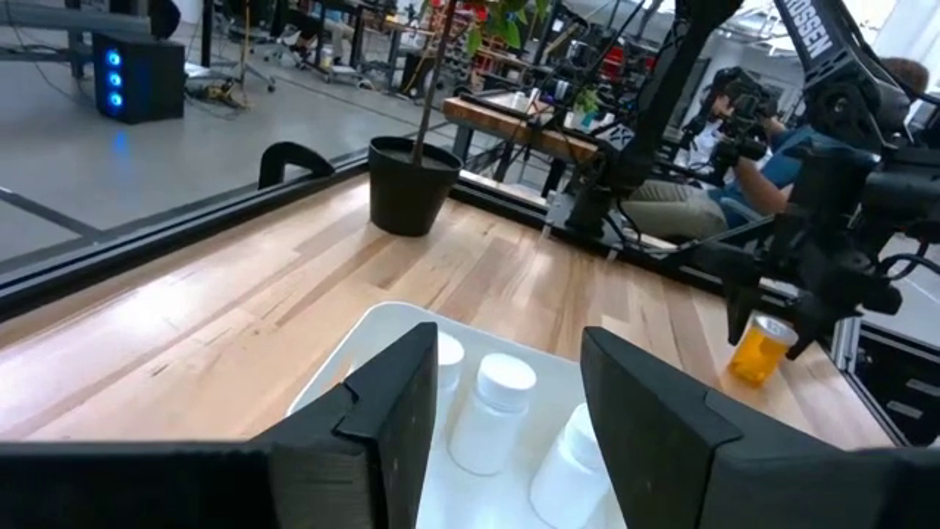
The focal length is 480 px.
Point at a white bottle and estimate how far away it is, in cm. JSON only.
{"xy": [494, 410], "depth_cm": 29.3}
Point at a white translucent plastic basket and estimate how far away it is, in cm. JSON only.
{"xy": [467, 501], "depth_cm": 29.1}
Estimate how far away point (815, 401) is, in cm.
51.5
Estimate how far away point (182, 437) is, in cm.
28.0
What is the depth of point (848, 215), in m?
0.446
